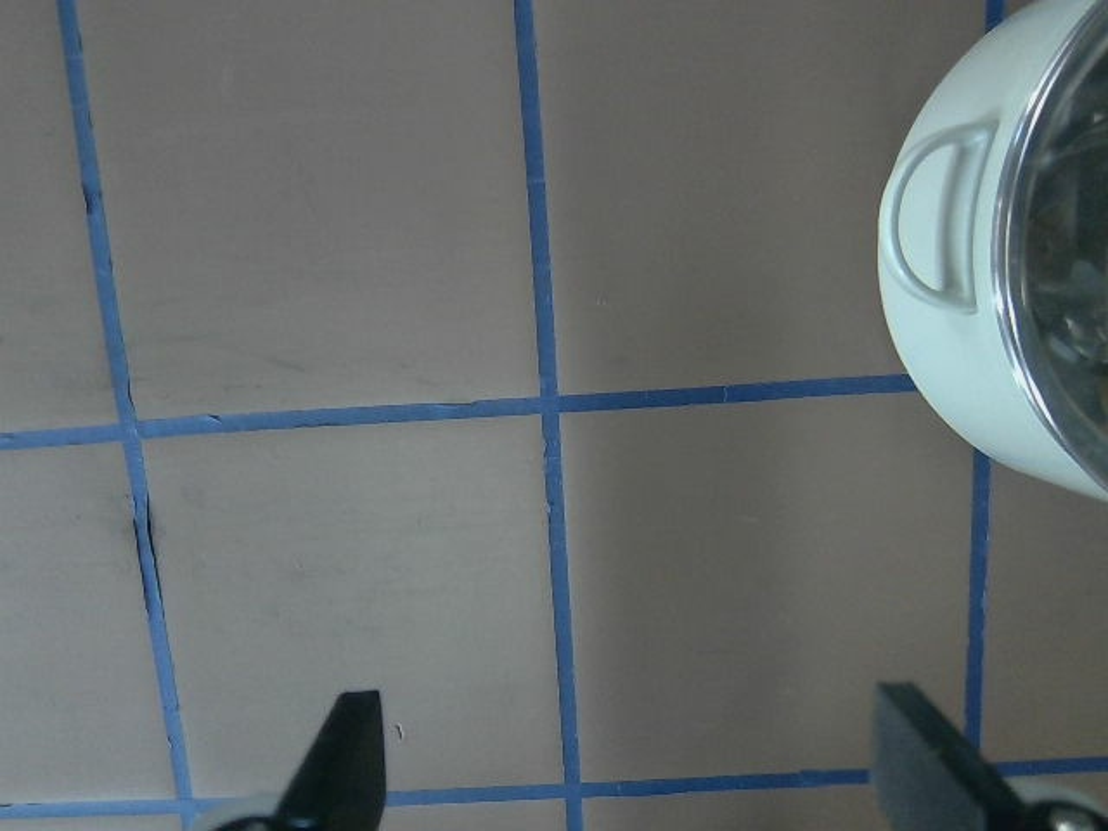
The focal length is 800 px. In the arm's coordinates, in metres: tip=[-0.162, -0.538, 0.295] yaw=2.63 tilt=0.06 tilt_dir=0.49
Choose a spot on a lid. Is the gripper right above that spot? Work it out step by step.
Lid: at (1051, 212)
Spot straight below the gripper: (597, 440)
Gap right in the picture: about 0.223 m
Gap up in the picture: about 0.120 m
Picture right, in the arm's axes = (cos(yaw), sin(yaw)) = (cos(2.63), sin(2.63)) = (-0.872, 0.490)
Picture up, in the arm's axes = (-sin(yaw), cos(yaw)) = (-0.490, -0.872)
Move = gap right * picture right + gap up * picture up = 0.223 * (-0.872, 0.490) + 0.120 * (-0.490, -0.872) = (-0.253, 0.005) m
Goal = tip + move = (-0.162, -0.538) + (-0.253, 0.005) = (-0.415, -0.533) m
Length of the move = sqrt((-0.253)^2 + 0.005^2) = 0.253 m
Lined up (within 0.02 m)? 0.253 >= 0.02, so no
